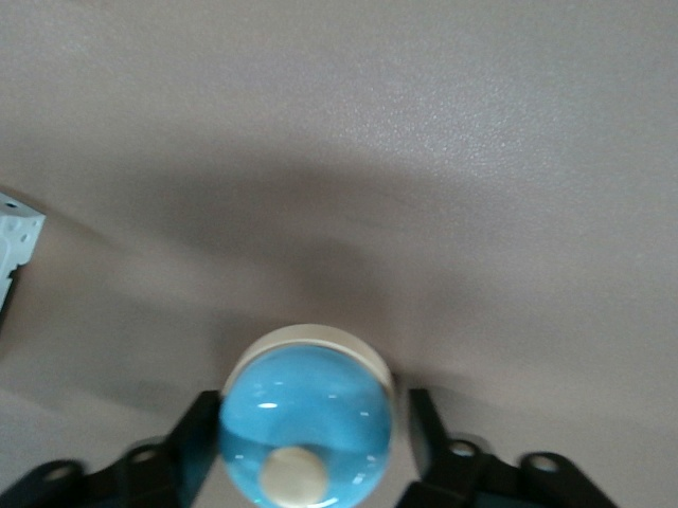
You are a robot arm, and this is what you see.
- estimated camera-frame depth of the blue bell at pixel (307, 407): 0.117 meters
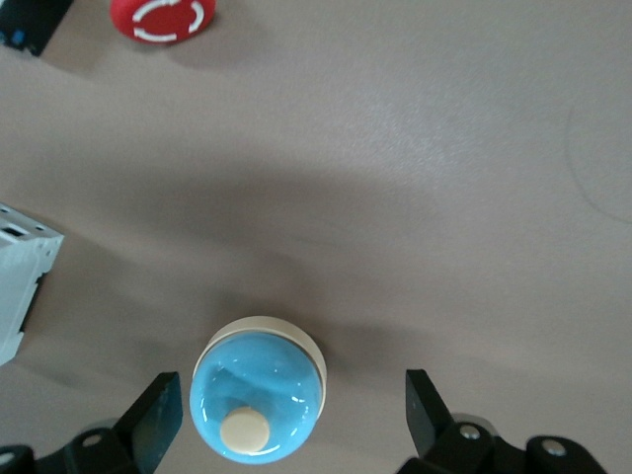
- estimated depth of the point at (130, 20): 0.136 meters
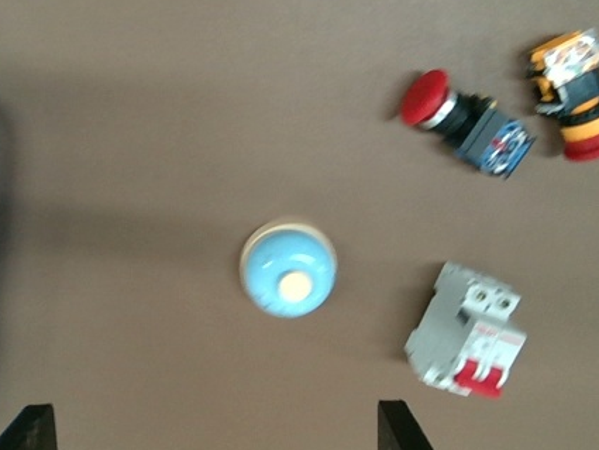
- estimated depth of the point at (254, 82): 0.344 meters
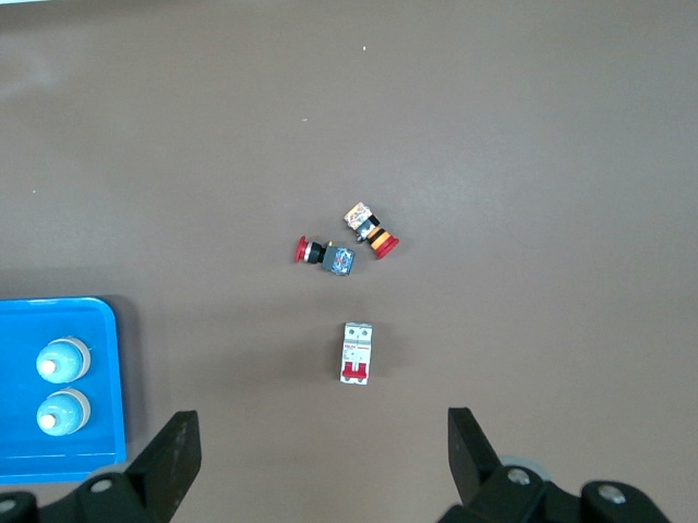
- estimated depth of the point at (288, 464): 0.617 meters
